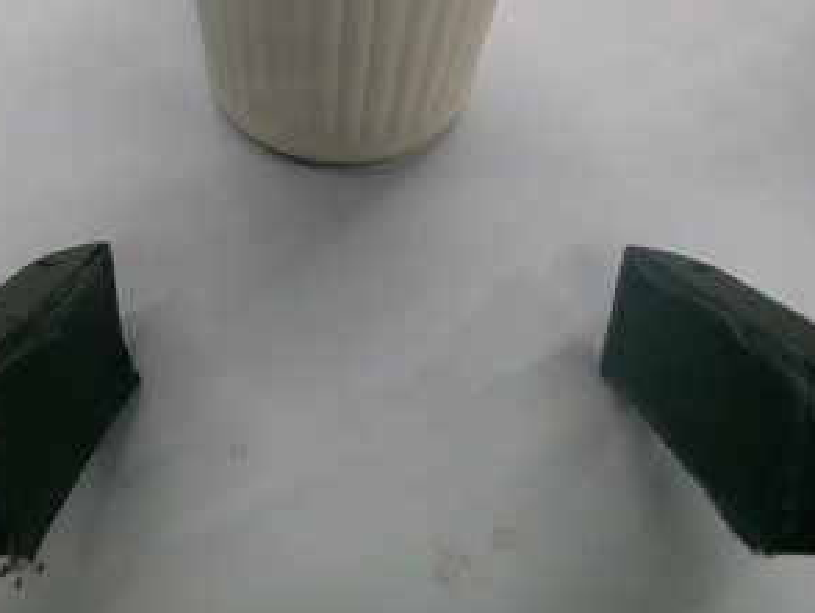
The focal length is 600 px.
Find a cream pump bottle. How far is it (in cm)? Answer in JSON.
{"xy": [350, 45], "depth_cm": 9.4}
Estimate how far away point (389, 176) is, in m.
0.119
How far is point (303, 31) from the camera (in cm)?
9.3
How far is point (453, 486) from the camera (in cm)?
9.4
